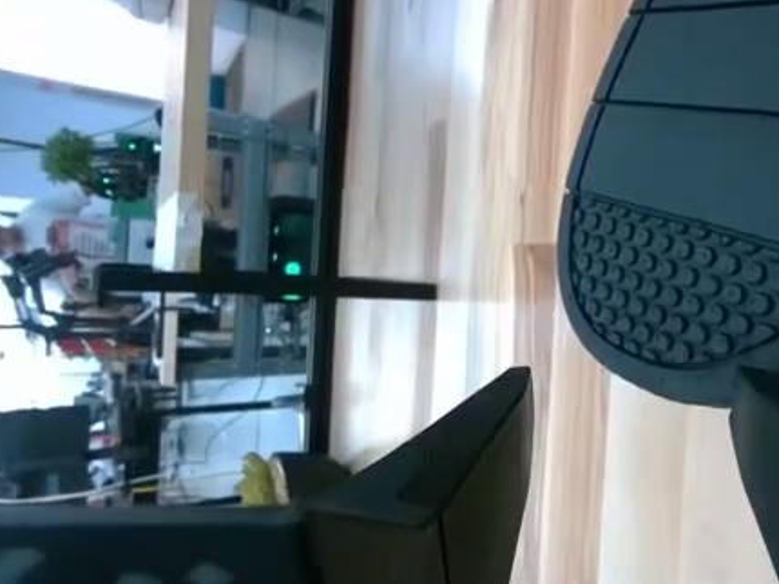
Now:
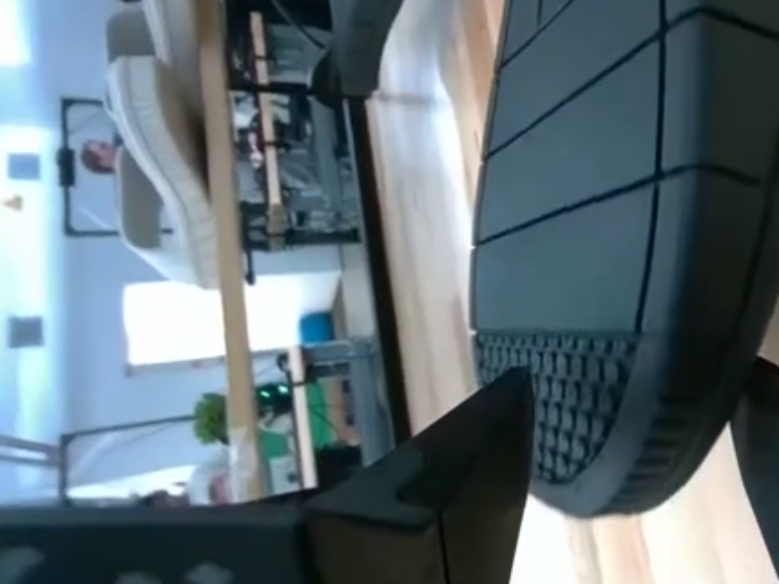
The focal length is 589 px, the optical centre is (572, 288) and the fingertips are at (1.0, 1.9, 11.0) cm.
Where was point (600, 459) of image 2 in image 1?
[745, 359]
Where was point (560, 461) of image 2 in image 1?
[680, 347]
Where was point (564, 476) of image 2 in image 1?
[679, 361]
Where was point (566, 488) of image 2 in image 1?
[674, 373]
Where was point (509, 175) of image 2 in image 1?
[679, 44]
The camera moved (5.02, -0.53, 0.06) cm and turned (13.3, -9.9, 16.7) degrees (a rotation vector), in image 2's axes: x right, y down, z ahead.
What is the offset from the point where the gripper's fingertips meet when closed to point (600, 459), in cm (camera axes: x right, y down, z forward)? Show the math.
Match in image 1: (745, 359)
Lens distortion: small
Without the rotation = (745, 359) rotated by (-13.3, 9.9, -16.7) degrees = (910, 436)
Shift in x = 910 - 600 = 310 px
Pixels from centre = 910 - 572 = 338 px
Depth = (focal length * move right - pixels from centre * move ahead) / shift = (589 * 5.02 - 338 * 0.06) / 310 = (2956.78 - 20.28) / 310 = 2936.5 / 310 = 9.5 cm
Right of the camera = (x - centre x) * depth / focal length = (600 - 572) * 9.5 / 589 = 0.5 cm
Down from the camera = (y - centre y) * depth / focal length = (459 - 288) * 9.5 / 589 = 2.8 cm
Offset = (right, down, depth) - fingertips = (0.5, 2.8, 9.5) - (1.0, 1.9, 11.0) = (-0.5, 0.9, -1.5) cm
Would closing now pinch that exact spot? yes
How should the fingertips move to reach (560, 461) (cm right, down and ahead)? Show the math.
Match in image 1: (680, 347)
Lens distortion: small
Without the rotation = (680, 347) rotated by (-13.3, 9.9, -16.7) degrees = (832, 443)
Shift in x = 832 - 560 = 272 px
Pixels from centre = 832 - 572 = 260 px
Depth = (focal length * move right - pixels from centre * move ahead) / shift = (589 * 5.02 - 260 * 0.06) / 272 = (2956.78 - 15.6) / 272 = 2941.18 / 272 = 10.8 cm
Right of the camera = (x - centre x) * depth / focal length = (560 - 572) * 10.8 / 589 = -0.2 cm
Down from the camera = (y - centre y) * depth / focal length = (461 - 288) * 10.8 / 589 = 3.2 cm
Offset = (right, down, depth) - fingertips = (-0.2, 3.2, 10.8) - (1.0, 1.9, 11.0) = (-1.2, 1.3, -0.2) cm
Would closing now pinch that exact spot? maybe
